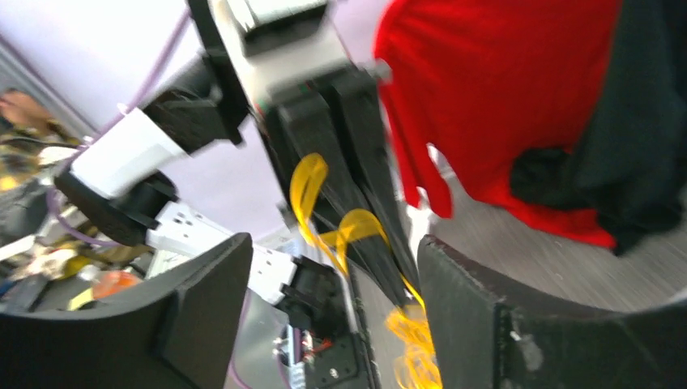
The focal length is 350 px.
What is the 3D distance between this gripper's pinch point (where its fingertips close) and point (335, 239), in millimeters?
73

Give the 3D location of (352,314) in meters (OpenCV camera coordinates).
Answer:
(0.023, 0.197, 0.594)

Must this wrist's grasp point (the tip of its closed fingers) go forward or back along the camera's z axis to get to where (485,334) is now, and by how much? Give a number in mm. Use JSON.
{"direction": "back", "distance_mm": 68}

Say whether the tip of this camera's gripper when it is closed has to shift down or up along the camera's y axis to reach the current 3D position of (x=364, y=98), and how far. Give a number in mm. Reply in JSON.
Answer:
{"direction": "up", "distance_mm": 69}

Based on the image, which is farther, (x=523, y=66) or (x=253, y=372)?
(x=253, y=372)

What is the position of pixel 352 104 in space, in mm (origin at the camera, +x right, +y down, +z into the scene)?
(6, -48, 176)

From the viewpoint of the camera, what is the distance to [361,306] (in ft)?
1.967

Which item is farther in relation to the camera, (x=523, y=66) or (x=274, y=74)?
(x=523, y=66)

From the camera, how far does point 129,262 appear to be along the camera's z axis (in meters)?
1.466

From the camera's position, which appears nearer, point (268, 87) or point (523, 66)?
point (268, 87)

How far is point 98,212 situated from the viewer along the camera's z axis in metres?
0.416

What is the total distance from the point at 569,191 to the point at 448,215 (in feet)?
0.514

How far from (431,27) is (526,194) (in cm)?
28.9

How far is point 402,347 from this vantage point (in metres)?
0.515

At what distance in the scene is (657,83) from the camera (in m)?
0.249

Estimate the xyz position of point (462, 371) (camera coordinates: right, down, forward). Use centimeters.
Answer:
(3.5, 4.8, 9.8)

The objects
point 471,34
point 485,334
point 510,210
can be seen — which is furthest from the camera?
point 510,210

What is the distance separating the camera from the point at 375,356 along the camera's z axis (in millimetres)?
523

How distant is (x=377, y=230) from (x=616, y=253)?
1.464 ft

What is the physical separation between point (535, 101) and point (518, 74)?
62mm

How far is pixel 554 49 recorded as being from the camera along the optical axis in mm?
418

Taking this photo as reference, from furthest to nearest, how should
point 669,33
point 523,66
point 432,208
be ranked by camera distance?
1. point 432,208
2. point 523,66
3. point 669,33

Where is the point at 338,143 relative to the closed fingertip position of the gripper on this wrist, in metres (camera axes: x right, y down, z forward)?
(0.002, -0.046, 0.032)

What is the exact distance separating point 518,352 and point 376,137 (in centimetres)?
13.5

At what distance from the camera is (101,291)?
2.344 feet

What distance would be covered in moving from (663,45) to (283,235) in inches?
28.33

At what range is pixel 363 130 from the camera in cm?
18.2
